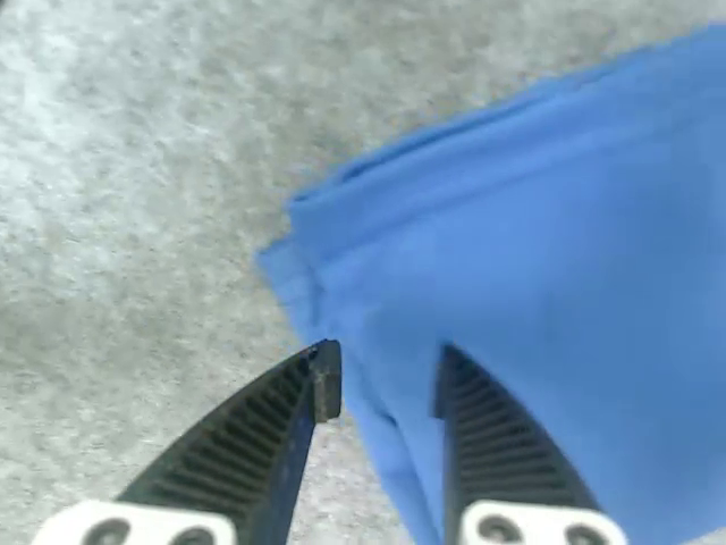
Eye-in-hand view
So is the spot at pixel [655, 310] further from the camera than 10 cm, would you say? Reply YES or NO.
YES.
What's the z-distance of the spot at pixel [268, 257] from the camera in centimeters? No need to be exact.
17 cm.
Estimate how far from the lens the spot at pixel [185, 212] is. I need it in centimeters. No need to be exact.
16 cm.
